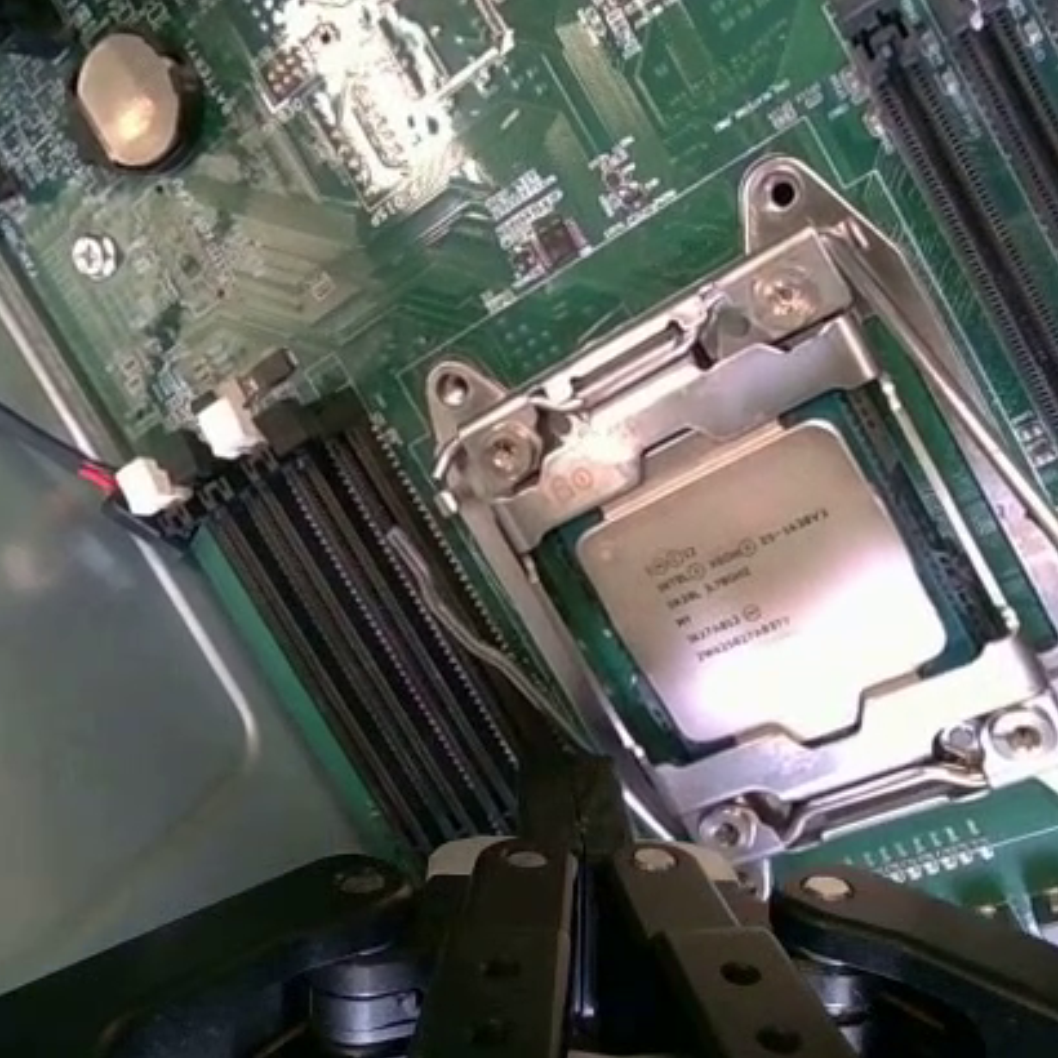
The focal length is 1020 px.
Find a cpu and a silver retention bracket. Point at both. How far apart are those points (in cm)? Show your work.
Cpu: pixel (780, 584), depth ~ 14.6 cm
Silver retention bracket: pixel (775, 246), depth ~ 13.6 cm
Gap in the image plane ~ 4.6 cm
Depth gap = 14.6 - 13.6 = 1.0 cm
Total distance = sqrt(gap in the image plane**2 + depth gap**2) = sqrt(4.6**2 + 1.0**2) = 4.7 cm
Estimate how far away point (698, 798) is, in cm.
16.3
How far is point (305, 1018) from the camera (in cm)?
9.9
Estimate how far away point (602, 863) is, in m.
0.118
